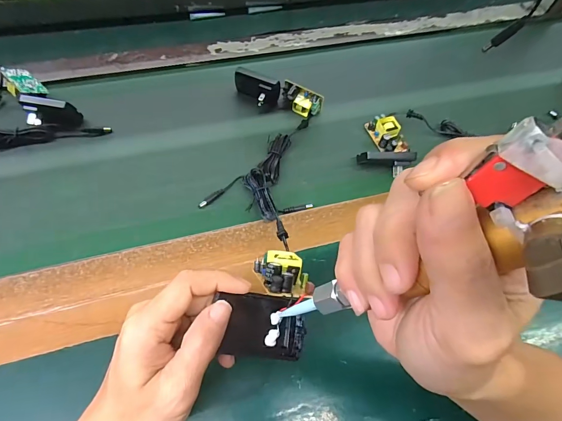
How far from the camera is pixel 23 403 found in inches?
11.77

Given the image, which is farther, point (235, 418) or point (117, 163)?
point (117, 163)

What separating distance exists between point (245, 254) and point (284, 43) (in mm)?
390

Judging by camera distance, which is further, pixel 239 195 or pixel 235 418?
pixel 239 195

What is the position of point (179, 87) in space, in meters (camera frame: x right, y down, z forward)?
(-0.152, -0.183, 0.493)

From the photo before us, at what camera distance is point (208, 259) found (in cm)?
37.8

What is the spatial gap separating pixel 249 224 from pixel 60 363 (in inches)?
9.31

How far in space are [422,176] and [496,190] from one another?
2.2 cm

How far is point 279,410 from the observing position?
314 millimetres

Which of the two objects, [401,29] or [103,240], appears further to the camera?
[401,29]

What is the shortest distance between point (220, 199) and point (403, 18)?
503 mm

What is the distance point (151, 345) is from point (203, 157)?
0.294 meters

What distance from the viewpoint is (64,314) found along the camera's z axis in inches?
13.28

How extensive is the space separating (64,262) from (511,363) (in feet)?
1.320

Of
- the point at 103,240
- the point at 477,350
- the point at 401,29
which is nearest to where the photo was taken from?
the point at 477,350

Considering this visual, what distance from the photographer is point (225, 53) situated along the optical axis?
1.832ft

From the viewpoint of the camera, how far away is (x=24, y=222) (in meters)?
0.388

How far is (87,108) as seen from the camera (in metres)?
0.467

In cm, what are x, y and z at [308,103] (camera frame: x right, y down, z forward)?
(3.8, -15.4, 49.2)

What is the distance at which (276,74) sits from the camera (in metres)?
0.552

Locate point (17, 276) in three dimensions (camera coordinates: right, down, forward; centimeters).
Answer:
(-28.0, 7.0, 34.2)

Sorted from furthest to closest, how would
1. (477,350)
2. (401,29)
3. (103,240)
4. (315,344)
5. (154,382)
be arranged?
(401,29) → (103,240) → (315,344) → (154,382) → (477,350)

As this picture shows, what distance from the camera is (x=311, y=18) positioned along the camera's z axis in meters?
0.643
